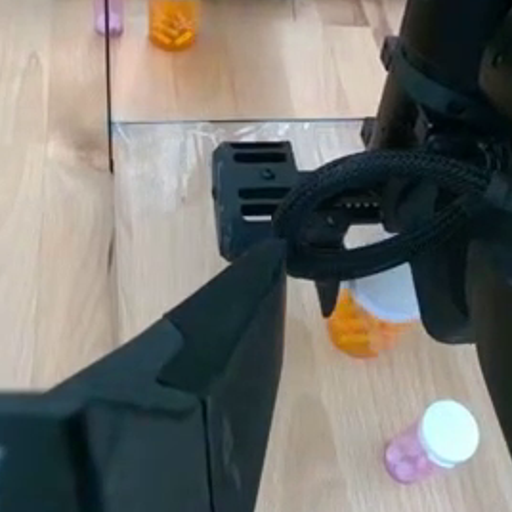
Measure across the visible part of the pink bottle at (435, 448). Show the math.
Actual span ≈ 2.3 cm
Endpoints: (413, 424), (451, 466)
Span in pixels = √((451 - 413)² + (466 - 424)²) = 57 px
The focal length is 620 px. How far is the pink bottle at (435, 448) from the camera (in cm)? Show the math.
Depth = focal length × actual span / span in pixels = 620 × 2.3 / 57 = 25.0 cm
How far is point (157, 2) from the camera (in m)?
0.486
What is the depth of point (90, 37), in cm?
51.0
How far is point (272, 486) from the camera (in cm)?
29.8
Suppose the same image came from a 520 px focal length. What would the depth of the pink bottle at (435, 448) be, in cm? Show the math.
Depth = focal length × actual span / span in pixels = 520 × 2.3 / 57 = 21.0 cm
